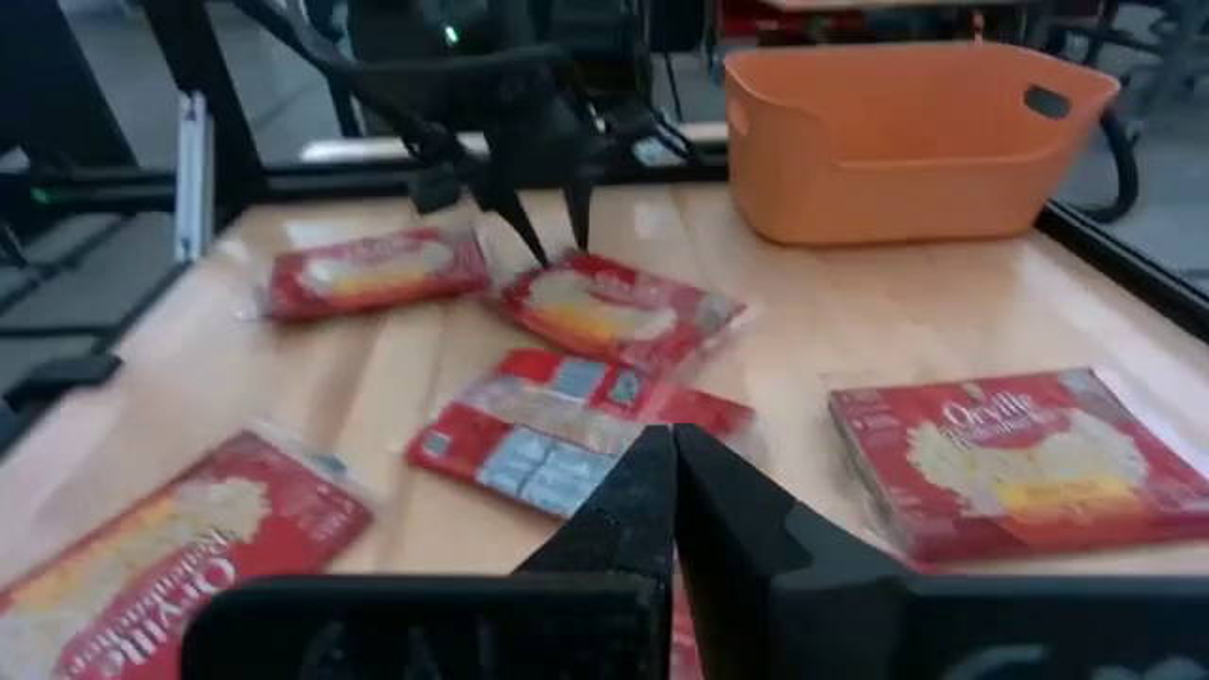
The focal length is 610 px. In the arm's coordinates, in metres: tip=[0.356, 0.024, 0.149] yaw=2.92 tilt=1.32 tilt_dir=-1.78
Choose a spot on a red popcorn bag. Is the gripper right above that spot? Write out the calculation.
Red popcorn bag: at (374, 272)
Spot straight below the gripper: below the picture
Gap right in the picture ≈ -0.189 m
Gap up in the picture ≈ 0.317 m
Picture right, in the arm's axes = (cos(yaw), sin(yaw)) = (cos(2.92), sin(2.92)) = (-0.976, 0.220)
Picture up, in the arm's axes = (-sin(yaw), cos(yaw)) = (-0.220, -0.976)
Move = gap right × picture right + gap up × picture up = -0.189 × (-0.976, 0.220) + 0.317 × (-0.220, -0.976) = (0.115, -0.351) m
Goal = tip + move = (0.356, 0.024) + (0.115, -0.351) = (0.471, -0.327) m
Distance to move = √(0.115² + (-0.351)²) = 0.369 m
Lined up (within 0.02 m)? 0.369 ≥ 0.02, so no
